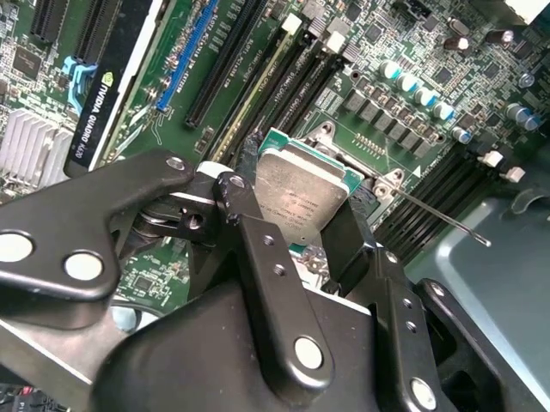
The camera depth at the cpu @ (301, 190) is 144 millimetres.
Along the optical axis, the spot at (407, 198) is offset behind the spot at (431, 38) by 47 millimetres.
The depth of the spot at (530, 36) is 175 millimetres.
The spot at (149, 121) is at a depth of 181 millimetres.
From the viewpoint of this photo, the spot at (449, 162) is 206 millimetres away.
Seen from the camera, the spot at (123, 126) lies at a depth of 124 millimetres.
The distance from the cpu @ (301, 190) to the spot at (530, 36) is 151 millimetres.
The photo places the spot at (192, 196) at a depth of 103 millimetres.
